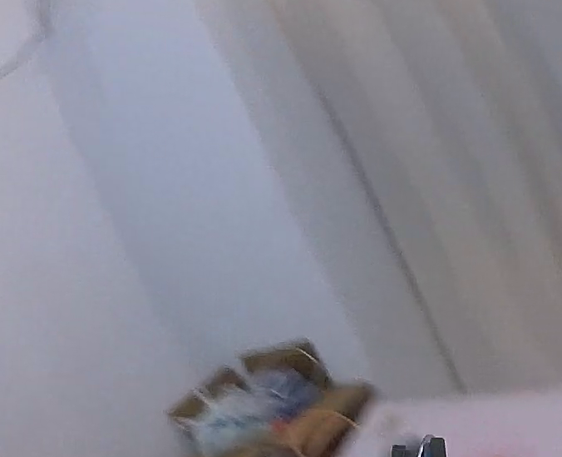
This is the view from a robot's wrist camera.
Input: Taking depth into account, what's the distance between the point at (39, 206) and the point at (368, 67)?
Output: 104.1 centimetres
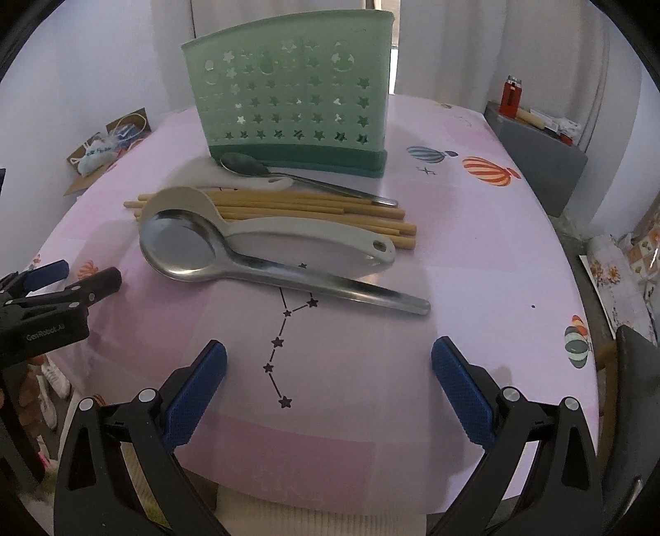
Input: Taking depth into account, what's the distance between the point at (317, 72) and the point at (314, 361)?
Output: 19.1 centimetres
